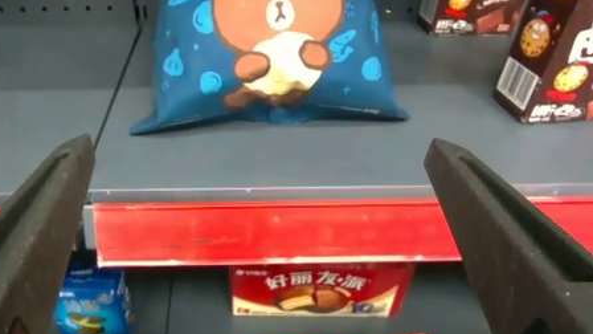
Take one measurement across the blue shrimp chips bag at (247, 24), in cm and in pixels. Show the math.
True span: about 15.0 cm
Edge pixels: (156, 29), (377, 18)
Span in the image = sqrt((377 - 156)^2 + (29 - 18)^2) = 221 px
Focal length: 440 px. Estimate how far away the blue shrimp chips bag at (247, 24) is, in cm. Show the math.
Depth = focal length * true span / span in the image = 440 * 15.0 / 221 = 29.9 cm
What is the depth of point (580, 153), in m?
0.29
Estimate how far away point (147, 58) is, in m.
0.41
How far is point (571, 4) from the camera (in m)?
0.28
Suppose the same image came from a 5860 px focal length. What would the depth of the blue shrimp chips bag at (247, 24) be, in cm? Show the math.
Depth = focal length * true span / span in the image = 5860 * 15.0 / 221 = 397.7 cm
